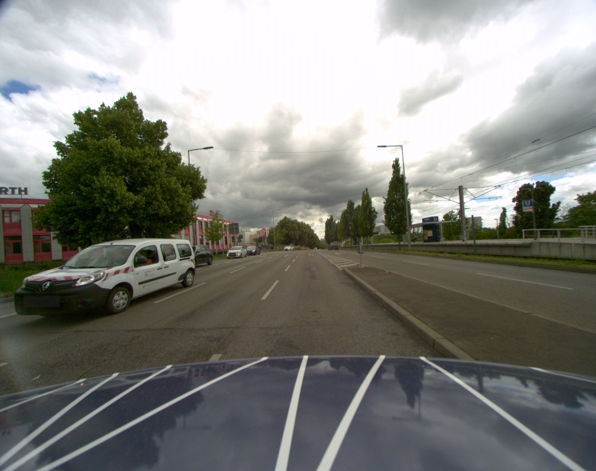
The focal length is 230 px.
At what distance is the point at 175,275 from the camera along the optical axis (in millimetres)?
7673

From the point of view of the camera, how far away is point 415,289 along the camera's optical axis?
21.8 ft

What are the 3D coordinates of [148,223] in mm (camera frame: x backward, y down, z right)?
(-15284, -743, -9726)

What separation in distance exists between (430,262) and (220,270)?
13661 millimetres

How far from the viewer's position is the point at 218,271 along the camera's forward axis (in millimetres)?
14164

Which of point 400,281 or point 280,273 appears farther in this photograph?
point 280,273

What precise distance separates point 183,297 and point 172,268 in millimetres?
1000

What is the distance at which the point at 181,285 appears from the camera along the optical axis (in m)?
8.11

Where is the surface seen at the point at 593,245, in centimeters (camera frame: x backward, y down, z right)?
(-1261, 59, 1733)

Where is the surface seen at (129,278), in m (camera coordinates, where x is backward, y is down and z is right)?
(-5.72, 1.07, -4.13)

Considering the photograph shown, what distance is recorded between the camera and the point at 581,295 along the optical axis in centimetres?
569

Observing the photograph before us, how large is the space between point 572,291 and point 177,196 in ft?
61.8

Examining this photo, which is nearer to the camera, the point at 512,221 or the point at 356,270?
the point at 356,270

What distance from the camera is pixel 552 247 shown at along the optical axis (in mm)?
14758

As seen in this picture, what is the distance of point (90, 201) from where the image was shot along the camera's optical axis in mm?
14131

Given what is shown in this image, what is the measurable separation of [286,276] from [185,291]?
4.34 m

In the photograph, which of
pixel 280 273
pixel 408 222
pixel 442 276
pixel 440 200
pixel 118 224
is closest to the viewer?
pixel 442 276

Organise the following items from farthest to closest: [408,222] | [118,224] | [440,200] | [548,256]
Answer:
[440,200]
[408,222]
[548,256]
[118,224]

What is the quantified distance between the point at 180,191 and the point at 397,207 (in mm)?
21086

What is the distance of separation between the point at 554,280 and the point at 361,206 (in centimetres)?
3525

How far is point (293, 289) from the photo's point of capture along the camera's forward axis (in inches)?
312

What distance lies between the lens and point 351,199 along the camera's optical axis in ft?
158

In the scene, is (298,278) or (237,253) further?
(237,253)
